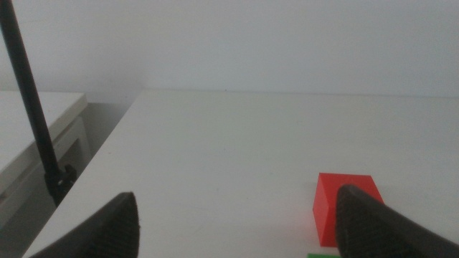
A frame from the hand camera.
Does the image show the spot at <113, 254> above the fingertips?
No.
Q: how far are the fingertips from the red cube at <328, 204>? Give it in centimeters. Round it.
Estimated at 21 cm.
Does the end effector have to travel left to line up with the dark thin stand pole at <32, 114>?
Yes
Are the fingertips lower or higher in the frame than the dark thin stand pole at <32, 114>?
The fingertips are lower in the frame.
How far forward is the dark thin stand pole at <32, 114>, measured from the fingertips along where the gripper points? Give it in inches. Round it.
Something like 13 in.
